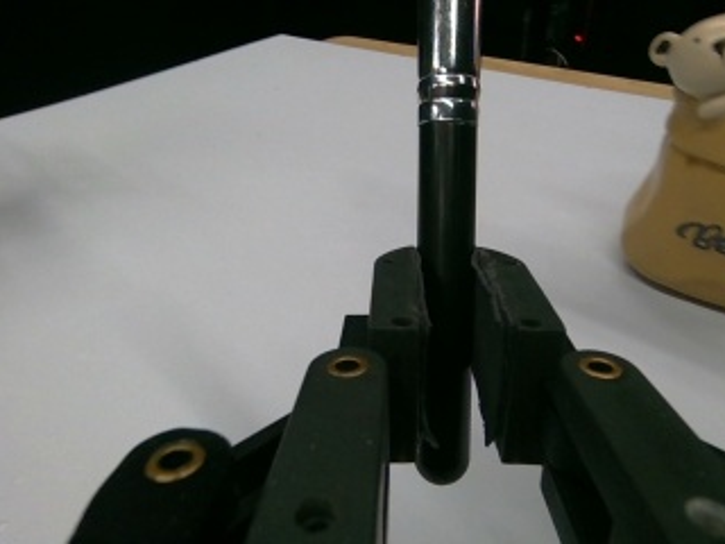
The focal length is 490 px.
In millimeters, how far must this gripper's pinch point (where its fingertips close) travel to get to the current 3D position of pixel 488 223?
151

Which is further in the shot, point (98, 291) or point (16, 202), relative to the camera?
point (16, 202)

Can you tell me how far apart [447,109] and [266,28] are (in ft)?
4.882

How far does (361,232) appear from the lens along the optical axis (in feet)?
0.846

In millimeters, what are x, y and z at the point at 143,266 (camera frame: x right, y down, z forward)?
(-109, -3, 257)

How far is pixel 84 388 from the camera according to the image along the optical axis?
0.196 meters

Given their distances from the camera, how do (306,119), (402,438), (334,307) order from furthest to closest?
(306,119) > (334,307) > (402,438)

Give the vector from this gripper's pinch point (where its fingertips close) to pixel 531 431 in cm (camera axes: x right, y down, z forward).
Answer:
(0.7, 1.8, -3.9)

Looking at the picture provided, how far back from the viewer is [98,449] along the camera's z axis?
0.173 meters

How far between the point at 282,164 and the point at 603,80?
33.5 centimetres

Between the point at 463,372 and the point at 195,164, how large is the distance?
0.997 feet

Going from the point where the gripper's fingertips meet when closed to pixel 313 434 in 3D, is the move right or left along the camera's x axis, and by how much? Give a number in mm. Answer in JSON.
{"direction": "left", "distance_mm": 23}

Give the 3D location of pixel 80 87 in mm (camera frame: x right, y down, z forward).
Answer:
(-595, -392, 1090)

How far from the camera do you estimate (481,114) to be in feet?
1.208

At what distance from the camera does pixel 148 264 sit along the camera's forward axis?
25.8 cm

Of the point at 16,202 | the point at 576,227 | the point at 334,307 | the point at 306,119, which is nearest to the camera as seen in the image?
the point at 334,307

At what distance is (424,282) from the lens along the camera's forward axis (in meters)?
0.089

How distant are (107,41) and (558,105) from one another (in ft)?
3.534

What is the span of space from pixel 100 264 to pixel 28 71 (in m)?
0.985

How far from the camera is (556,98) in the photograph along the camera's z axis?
1.234 ft

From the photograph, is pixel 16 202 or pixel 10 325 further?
pixel 16 202

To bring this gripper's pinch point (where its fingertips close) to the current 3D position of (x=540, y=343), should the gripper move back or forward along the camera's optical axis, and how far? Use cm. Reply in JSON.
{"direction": "back", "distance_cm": 4.3}

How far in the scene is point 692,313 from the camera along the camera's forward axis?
0.184 meters

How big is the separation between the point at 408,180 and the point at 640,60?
1.647 metres

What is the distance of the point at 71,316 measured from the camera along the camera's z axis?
232 mm

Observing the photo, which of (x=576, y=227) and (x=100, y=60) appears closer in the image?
(x=576, y=227)

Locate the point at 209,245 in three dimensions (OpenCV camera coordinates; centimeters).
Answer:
(-7.9, -1.4, 26.4)
